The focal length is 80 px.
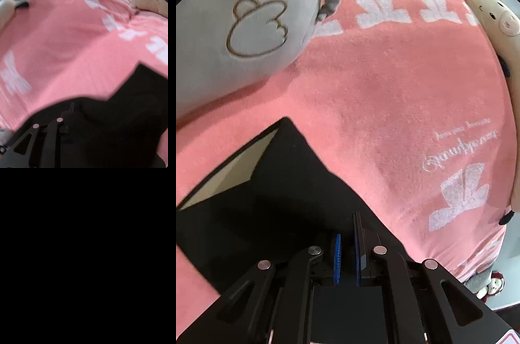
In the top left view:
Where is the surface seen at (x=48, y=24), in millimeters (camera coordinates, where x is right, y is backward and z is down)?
(-156, -257, -267)

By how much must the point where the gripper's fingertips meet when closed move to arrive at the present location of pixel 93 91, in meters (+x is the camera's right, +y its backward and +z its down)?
(0.028, -0.052, -0.020)

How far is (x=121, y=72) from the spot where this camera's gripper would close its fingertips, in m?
0.113

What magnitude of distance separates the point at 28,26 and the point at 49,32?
14.4 centimetres

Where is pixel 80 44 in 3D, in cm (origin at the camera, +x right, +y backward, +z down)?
(-1.4, -30.4, -16.1)

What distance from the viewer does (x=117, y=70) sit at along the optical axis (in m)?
0.170

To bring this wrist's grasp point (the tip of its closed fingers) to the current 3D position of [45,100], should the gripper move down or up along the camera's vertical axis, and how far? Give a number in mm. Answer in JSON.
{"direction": "down", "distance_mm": 35}

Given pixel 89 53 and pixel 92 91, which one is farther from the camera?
pixel 89 53

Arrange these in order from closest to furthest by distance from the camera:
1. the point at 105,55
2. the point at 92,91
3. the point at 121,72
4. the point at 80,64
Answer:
the point at 121,72
the point at 92,91
the point at 105,55
the point at 80,64

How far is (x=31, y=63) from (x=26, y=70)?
0.047 m

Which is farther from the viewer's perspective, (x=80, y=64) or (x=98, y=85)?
(x=80, y=64)

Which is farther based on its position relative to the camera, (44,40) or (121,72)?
(44,40)

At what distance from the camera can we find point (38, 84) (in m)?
0.351

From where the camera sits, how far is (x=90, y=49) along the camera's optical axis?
285 mm

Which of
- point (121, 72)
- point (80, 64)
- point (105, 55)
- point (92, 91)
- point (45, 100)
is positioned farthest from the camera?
point (45, 100)

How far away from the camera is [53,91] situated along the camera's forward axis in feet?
0.988

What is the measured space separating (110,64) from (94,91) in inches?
3.09

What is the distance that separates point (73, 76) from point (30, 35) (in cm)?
29.9

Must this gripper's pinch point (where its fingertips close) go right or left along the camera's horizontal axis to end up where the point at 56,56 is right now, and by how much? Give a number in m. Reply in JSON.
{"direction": "left", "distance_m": 0.110}

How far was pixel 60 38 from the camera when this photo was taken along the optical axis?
28.7 cm

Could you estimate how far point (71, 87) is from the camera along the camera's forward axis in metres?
0.237

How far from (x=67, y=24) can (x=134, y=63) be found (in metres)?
0.299

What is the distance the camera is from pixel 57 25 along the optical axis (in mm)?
264

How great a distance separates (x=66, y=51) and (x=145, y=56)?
0.286m

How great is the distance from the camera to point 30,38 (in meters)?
0.271

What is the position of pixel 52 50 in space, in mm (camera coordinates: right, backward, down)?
(-133, -303, -144)

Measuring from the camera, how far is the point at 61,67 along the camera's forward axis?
1.079 feet
